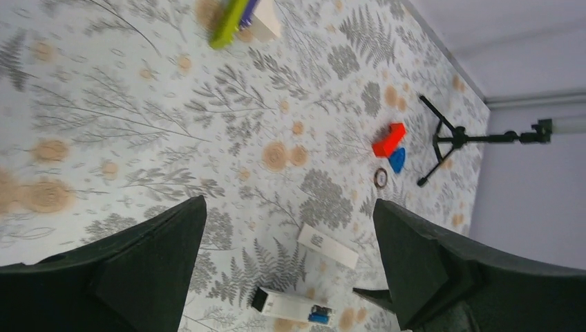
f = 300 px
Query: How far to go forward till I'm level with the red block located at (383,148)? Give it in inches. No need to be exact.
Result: 11
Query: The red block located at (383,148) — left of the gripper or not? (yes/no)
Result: No.
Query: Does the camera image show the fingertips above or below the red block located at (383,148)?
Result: Below.
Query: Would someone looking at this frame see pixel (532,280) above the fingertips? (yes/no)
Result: No.
